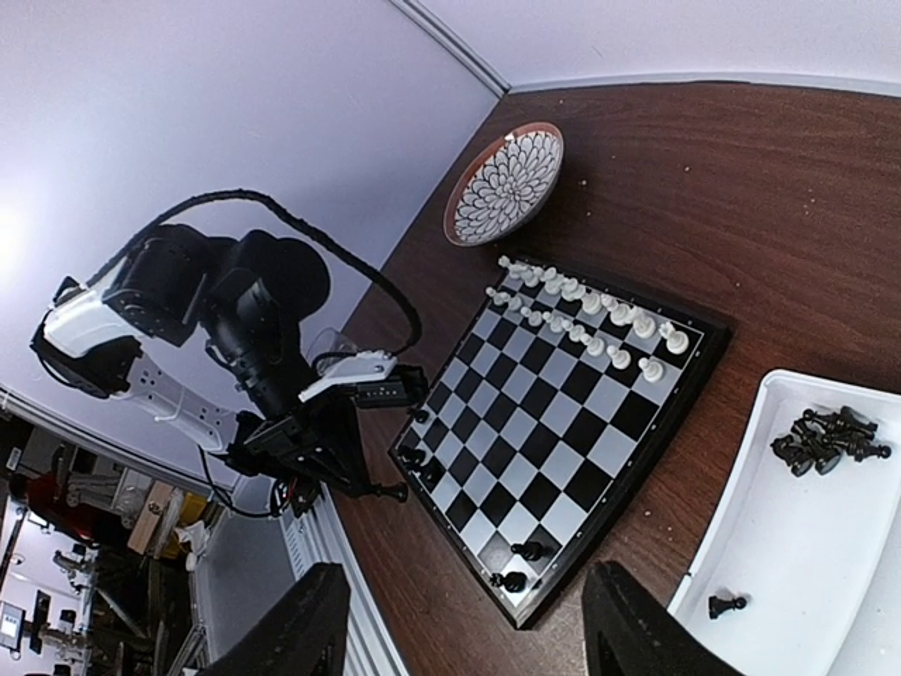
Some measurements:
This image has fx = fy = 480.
Q1. For alignment with the black chessman at pixel (718, 606), how should the TCP move sideways and vertically in the tool frame? Answer in centimeters. Round it. Format: JSON Count right and up as positive.
A1. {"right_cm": 16, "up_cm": -16}

Q2. Ignoring left-right and up-down, how far ahead of the fingers along the gripper's axis is the board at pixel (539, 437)? Answer in centimeters. Round it. Format: JSON
A2. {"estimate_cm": 27}

Q3. How far in front of the end effector tip, along its axis, is the white tray at pixel (790, 542)? Answer in centimeters. Round it. Format: JSON
A3. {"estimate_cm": 9}

Q4. Distance of the black chessman at pixel (718, 606) from the lens? Answer in centimeters. Round it. Format: JSON
A4. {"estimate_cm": 23}

Q5. For alignment with the white tray at pixel (790, 542), is a rightward move of the end effector required? Format: JSON
A5. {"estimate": true}

Q6. How far are you from the black pawn at pixel (530, 549)? Measure from the fingertips. Answer in centimeters. Round it. Format: JSON
A6. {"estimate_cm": 28}

